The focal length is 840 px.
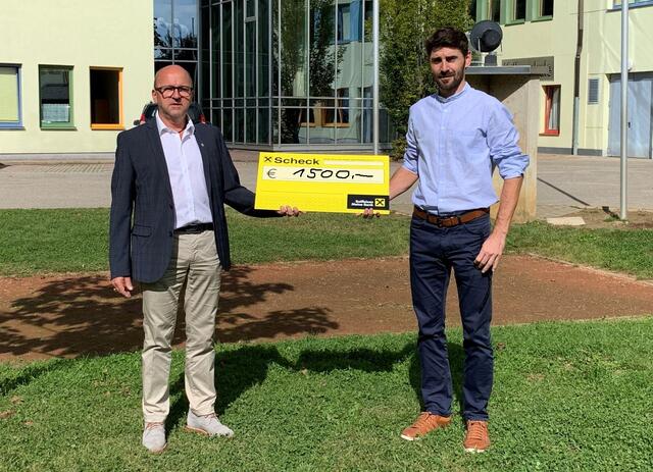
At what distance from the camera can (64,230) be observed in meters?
12.5

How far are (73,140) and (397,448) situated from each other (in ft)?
81.8

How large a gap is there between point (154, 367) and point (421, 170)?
1764 mm

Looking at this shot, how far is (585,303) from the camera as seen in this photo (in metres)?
8.41

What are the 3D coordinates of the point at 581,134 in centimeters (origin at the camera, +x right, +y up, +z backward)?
(990, 397, -3284)

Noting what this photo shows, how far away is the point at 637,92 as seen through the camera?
31203 millimetres

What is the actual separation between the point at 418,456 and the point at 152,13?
26211 millimetres

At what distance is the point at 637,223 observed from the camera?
13.2m

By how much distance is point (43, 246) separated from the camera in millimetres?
11211

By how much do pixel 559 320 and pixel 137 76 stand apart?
23008 mm

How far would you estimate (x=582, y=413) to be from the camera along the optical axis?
16.0 ft

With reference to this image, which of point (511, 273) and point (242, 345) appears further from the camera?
point (511, 273)

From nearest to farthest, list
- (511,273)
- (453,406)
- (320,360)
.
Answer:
(453,406), (320,360), (511,273)

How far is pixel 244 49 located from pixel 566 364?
81.7ft

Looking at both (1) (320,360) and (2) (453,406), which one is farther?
(1) (320,360)

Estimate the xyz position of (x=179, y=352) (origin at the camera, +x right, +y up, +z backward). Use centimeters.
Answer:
(-110, -87, -631)

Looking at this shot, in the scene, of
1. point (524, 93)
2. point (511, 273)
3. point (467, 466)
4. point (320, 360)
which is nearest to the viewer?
point (467, 466)

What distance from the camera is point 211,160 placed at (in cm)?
448

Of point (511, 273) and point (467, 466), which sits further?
point (511, 273)

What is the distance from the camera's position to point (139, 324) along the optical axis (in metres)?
7.50

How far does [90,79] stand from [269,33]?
6.10 m

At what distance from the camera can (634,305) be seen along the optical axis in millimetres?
8320

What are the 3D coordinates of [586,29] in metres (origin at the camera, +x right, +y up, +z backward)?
(9.99, 7.97, -32.50)
